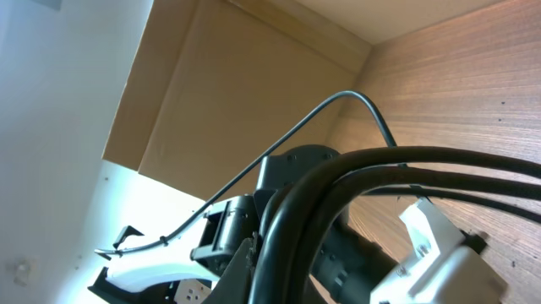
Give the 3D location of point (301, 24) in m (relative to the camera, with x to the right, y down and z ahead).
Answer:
(0.116, -0.439, 0.940)

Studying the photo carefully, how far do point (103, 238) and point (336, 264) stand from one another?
2562 mm

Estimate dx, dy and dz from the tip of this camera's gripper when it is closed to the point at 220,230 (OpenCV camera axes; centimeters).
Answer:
(-4.5, 4.1, 16.9)

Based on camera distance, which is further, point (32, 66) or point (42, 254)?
point (42, 254)

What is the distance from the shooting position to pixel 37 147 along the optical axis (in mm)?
2055

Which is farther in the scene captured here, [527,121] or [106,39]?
[106,39]

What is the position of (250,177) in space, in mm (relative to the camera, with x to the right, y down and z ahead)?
(-63, 97, 1016)

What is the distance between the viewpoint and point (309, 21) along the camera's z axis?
3.081 ft

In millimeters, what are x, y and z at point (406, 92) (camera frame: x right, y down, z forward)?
(340, -145, 670)

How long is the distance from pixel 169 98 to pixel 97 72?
140.0 centimetres

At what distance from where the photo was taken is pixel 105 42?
6.321 ft

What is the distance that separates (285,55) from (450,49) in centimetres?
51.7

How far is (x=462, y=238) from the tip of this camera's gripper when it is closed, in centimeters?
11.4

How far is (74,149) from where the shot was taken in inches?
82.24

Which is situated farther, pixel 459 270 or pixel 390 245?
pixel 390 245

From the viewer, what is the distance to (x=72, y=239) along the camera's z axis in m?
2.255

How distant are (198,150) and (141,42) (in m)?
0.413

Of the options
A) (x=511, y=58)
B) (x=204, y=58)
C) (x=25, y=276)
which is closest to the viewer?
(x=511, y=58)

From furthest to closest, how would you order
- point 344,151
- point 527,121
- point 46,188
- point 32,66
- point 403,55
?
1. point 46,188
2. point 32,66
3. point 344,151
4. point 403,55
5. point 527,121

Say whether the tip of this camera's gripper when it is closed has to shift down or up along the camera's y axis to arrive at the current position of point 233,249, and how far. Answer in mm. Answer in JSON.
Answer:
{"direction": "down", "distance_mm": 51}

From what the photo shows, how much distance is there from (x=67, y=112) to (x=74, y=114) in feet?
0.174

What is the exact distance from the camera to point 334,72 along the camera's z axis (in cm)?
98.4

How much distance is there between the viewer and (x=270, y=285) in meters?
0.061

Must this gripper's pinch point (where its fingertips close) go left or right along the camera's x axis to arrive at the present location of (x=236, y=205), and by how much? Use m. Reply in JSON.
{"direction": "left", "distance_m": 0.031}

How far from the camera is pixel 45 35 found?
74.07 inches

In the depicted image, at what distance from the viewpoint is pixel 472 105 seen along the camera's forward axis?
0.470 meters

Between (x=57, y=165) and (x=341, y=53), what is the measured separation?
2.250 m
